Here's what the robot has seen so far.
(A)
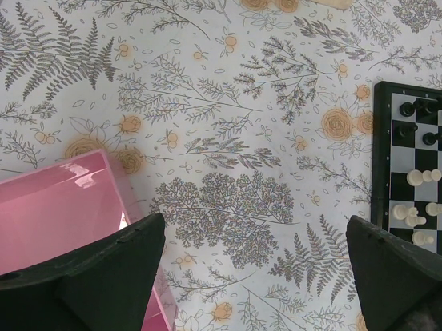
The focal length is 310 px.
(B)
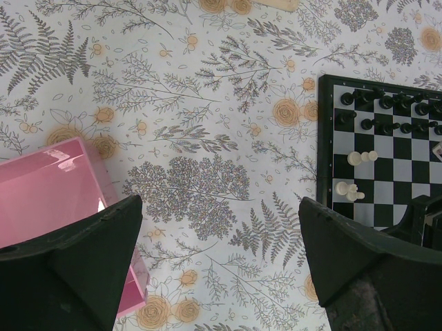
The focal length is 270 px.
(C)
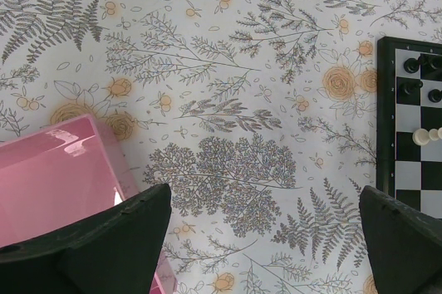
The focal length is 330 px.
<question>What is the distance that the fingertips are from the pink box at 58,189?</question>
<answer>Approximately 24.5 centimeters.</answer>
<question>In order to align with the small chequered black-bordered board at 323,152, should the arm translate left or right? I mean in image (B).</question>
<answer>Right.</answer>
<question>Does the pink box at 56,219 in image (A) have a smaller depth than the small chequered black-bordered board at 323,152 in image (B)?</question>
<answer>Yes.</answer>
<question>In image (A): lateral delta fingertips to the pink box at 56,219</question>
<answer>Left by 19.7 centimeters.</answer>
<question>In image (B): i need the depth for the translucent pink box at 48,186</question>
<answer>Approximately 30.0 centimeters.</answer>
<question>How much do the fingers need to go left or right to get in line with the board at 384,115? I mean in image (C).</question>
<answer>Right by 13.2 centimeters.</answer>
